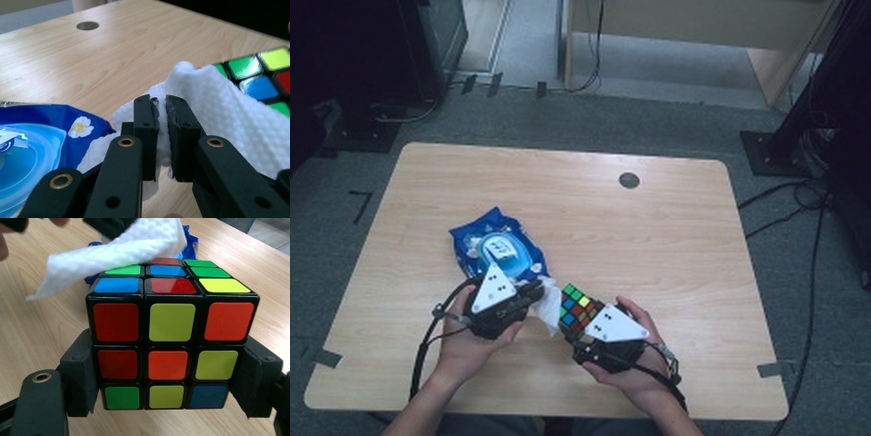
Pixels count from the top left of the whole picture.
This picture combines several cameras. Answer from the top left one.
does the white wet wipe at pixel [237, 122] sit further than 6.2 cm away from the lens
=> yes
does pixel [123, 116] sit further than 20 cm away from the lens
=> no
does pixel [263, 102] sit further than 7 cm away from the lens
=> yes
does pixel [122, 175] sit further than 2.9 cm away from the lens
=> yes
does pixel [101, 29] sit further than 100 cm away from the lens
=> no
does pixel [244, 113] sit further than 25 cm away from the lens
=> no
